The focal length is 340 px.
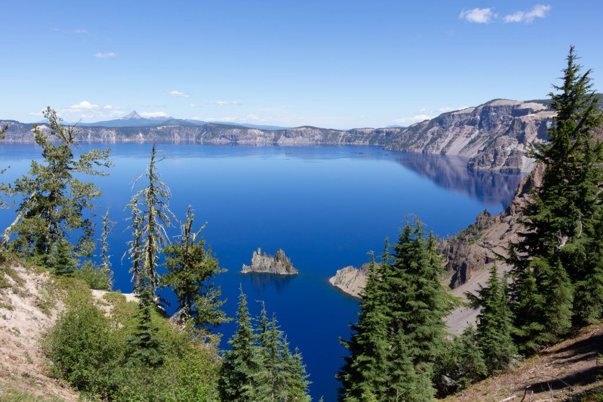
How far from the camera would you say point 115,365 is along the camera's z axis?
17.0 meters

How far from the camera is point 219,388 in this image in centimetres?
1906

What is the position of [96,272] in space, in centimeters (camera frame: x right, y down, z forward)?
(-2151, 752, 3566)

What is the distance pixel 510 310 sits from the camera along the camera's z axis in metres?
25.6

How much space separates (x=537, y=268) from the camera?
995 inches

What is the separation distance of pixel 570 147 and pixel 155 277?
32.7 m

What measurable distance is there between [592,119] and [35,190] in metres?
44.4

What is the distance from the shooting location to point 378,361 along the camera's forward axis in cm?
2019

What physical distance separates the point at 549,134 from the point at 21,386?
3534 centimetres

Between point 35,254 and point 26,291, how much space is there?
8642mm

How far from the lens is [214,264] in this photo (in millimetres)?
28156

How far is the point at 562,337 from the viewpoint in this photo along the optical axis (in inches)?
923

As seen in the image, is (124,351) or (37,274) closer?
(124,351)

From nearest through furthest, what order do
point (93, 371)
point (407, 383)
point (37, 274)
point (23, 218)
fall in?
1. point (93, 371)
2. point (407, 383)
3. point (37, 274)
4. point (23, 218)

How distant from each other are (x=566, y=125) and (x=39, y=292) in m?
38.8

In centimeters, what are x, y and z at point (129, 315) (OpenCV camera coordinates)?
(-1205, 801, 2373)

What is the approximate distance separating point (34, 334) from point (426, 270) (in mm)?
24209

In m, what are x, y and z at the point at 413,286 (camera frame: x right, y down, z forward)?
(7.58, 5.78, 23.03)

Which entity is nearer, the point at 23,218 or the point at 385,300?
the point at 385,300

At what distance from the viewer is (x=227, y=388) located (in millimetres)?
18641

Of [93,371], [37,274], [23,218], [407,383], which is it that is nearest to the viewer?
[93,371]

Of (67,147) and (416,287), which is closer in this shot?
(416,287)

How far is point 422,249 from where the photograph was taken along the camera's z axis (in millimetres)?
23078
